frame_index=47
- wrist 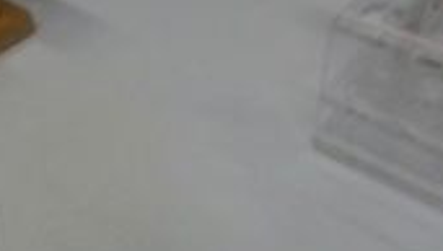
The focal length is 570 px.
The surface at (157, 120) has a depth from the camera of 28.7cm.
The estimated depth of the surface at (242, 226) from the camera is 23.9cm.
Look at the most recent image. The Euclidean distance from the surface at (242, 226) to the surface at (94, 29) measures 17.1cm.
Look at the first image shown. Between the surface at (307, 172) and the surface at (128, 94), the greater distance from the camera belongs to the surface at (128, 94).
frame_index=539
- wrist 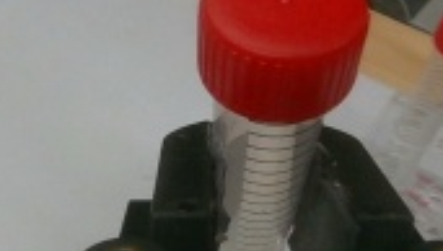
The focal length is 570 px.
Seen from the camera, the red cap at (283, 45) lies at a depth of 5.3cm.
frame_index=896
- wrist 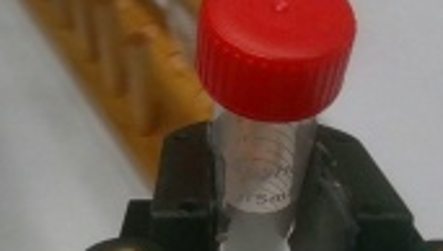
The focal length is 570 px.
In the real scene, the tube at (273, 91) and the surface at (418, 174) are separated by 24.2cm, point to point.
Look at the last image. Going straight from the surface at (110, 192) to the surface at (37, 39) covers 12.0cm.
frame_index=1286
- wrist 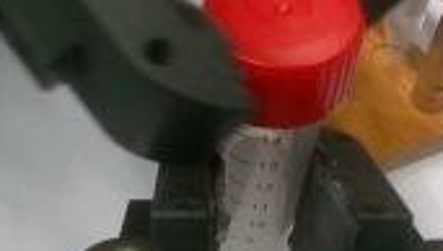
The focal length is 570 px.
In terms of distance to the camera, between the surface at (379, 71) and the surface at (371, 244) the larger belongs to the surface at (379, 71).
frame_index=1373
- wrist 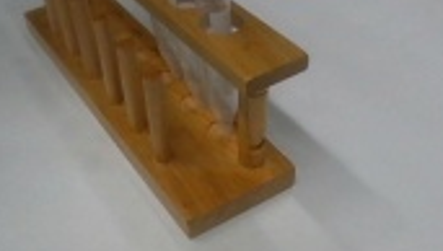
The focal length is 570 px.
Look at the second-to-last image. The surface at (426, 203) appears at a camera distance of 23.1cm.
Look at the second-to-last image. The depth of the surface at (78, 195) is 23.0cm.
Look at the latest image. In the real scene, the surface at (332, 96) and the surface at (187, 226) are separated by 14.5cm, point to point.
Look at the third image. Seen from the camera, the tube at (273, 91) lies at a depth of 6.0cm.
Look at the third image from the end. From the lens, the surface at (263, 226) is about 9.1cm away.
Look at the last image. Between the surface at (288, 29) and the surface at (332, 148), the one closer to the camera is the surface at (332, 148).
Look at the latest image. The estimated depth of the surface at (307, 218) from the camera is 29.2cm.
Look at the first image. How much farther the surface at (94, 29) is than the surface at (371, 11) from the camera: 11.1cm.
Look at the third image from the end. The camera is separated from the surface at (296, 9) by 6.1cm.
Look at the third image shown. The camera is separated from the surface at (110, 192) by 26.2cm.
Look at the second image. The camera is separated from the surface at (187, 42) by 37.4cm.
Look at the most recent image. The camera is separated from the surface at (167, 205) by 29.2cm.
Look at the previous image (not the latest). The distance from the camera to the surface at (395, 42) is 25.0cm.
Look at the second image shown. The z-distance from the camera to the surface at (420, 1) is 150.7cm.
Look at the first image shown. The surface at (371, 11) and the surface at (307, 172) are 7.7cm apart.
